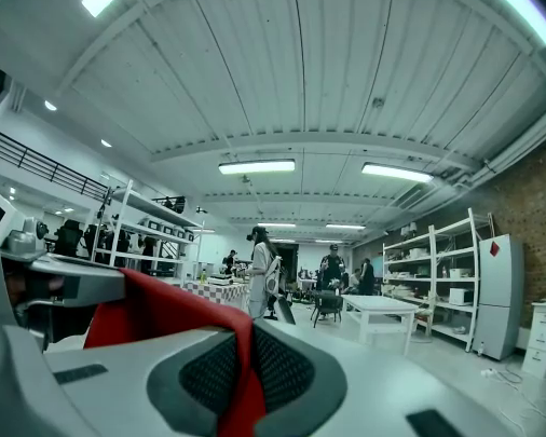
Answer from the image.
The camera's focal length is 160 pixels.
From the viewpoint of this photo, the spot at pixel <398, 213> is 4565 millimeters away.
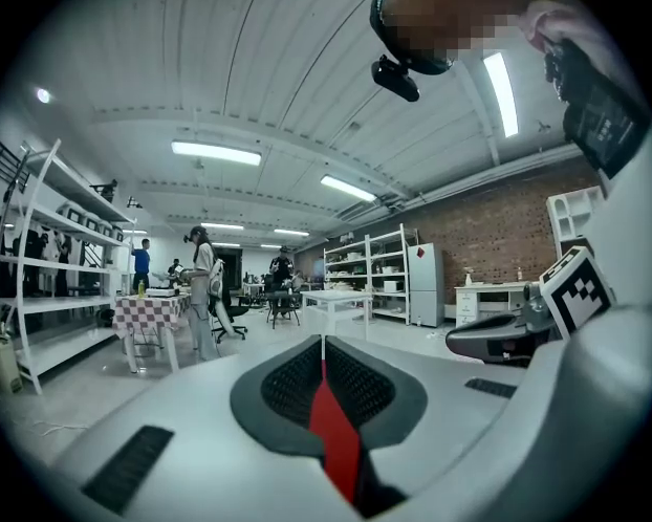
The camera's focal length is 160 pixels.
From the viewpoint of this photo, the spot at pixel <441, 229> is 3027 millimeters away.
